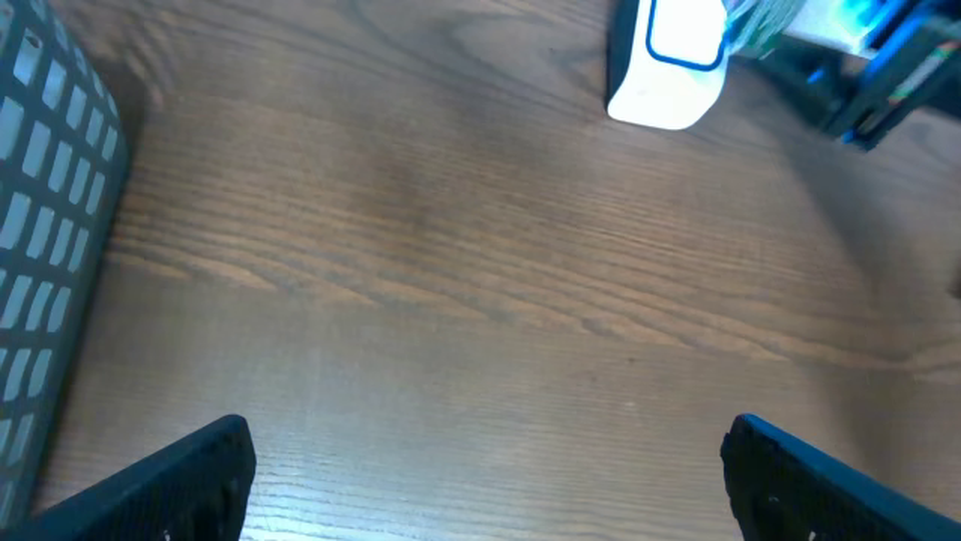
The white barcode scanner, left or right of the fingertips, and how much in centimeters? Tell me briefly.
Maybe 14.9 centimetres right.

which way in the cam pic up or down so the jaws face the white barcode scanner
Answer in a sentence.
Shift up.

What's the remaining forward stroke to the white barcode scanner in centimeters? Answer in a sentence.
That'd be 36.9 centimetres.

